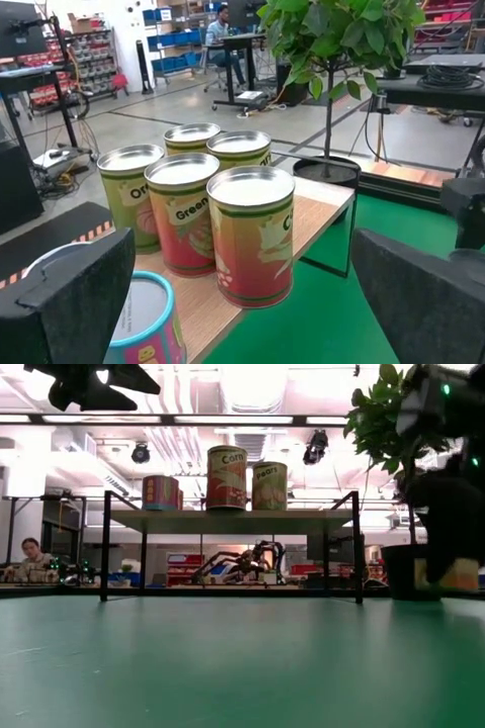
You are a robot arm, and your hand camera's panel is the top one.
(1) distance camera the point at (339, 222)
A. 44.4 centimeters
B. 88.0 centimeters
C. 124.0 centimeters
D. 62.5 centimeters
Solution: D.
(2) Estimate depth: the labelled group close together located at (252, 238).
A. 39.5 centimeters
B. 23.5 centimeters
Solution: B.
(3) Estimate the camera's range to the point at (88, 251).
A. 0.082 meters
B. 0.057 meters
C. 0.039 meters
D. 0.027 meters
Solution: A.
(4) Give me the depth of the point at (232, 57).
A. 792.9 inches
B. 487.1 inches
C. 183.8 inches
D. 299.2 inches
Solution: C.
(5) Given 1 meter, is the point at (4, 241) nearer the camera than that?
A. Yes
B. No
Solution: B.
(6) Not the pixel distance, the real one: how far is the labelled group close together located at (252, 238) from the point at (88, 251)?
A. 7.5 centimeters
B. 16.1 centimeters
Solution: B.
